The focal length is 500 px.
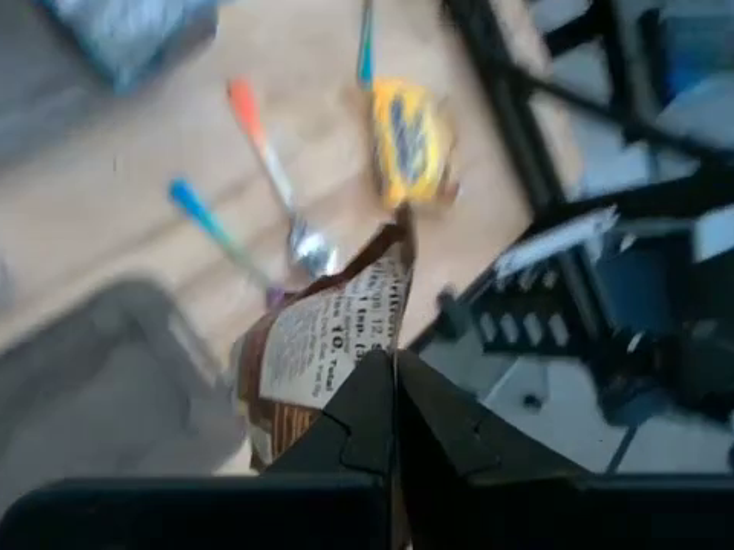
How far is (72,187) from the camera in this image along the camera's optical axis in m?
0.345

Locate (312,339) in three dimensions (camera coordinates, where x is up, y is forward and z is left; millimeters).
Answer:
(-17, 132, 15)

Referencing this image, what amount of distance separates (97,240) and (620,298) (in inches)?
29.19

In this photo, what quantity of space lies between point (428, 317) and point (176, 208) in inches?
11.77

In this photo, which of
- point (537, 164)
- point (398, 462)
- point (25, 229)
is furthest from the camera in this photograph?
point (537, 164)

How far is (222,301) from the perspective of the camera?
411mm

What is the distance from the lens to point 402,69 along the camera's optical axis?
0.565m

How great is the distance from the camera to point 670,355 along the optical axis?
0.697 meters

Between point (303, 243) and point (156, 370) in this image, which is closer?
point (156, 370)

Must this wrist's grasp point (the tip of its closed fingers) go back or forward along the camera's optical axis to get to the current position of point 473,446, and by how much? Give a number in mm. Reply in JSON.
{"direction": "back", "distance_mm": 45}

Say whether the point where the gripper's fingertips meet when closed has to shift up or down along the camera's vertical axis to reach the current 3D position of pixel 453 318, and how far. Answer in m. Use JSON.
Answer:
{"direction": "down", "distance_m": 0.030}

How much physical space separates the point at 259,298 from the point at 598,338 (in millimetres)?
548

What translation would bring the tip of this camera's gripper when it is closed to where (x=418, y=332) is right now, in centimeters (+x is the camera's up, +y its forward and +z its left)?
(-4.3, 44.2, -5.2)

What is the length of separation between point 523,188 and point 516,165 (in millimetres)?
34

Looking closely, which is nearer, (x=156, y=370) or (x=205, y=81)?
(x=156, y=370)

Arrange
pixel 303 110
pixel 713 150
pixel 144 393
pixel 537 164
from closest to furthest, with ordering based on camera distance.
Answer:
pixel 144 393 < pixel 303 110 < pixel 713 150 < pixel 537 164

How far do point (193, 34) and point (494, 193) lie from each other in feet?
1.415

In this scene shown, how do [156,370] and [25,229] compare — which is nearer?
[25,229]

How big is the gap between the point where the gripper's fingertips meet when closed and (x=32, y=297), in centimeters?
31.6

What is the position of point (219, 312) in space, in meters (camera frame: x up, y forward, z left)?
(-0.032, 0.408, 0.124)

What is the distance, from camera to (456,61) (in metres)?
0.627

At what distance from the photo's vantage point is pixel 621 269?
31.71 inches

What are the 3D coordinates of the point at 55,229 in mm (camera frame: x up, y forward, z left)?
(32, 336, 220)

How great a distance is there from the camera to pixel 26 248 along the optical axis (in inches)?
12.73

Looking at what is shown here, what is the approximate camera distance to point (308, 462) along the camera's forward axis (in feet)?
0.197

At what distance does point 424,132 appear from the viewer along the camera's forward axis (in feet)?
1.715

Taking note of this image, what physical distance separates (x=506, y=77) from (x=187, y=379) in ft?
1.693
